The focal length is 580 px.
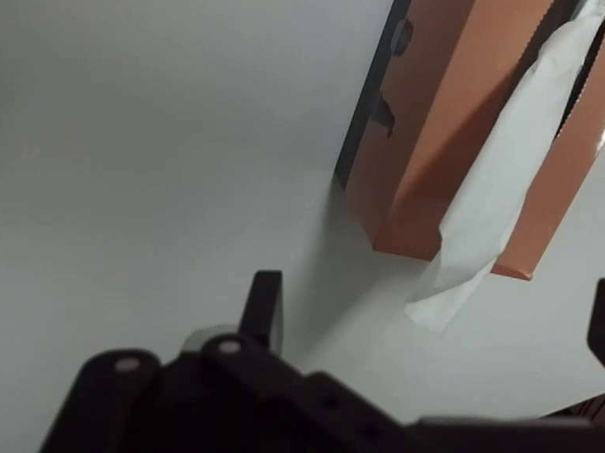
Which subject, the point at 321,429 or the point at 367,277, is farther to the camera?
the point at 367,277

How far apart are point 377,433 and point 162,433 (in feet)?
0.16

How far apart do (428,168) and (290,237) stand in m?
0.17

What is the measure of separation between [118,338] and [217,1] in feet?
0.94

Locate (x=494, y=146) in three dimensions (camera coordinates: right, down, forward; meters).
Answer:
(0.089, -0.037, 0.263)

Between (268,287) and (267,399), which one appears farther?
(268,287)

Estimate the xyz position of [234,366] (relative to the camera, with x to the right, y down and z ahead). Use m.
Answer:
(-0.013, 0.026, 0.109)

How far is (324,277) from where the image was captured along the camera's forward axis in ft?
1.63

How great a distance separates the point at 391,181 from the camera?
34.1 cm

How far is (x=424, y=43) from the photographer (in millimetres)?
331

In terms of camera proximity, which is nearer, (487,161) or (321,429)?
(321,429)

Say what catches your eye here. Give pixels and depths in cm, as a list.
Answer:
- tissue [510, 164]: 26.4 cm

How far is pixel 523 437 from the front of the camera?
91 mm

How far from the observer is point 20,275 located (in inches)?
17.82

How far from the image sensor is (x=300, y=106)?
1.384ft

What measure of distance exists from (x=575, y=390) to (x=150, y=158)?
51.2cm

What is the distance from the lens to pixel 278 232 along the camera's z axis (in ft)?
1.54

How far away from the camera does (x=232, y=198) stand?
0.45 metres
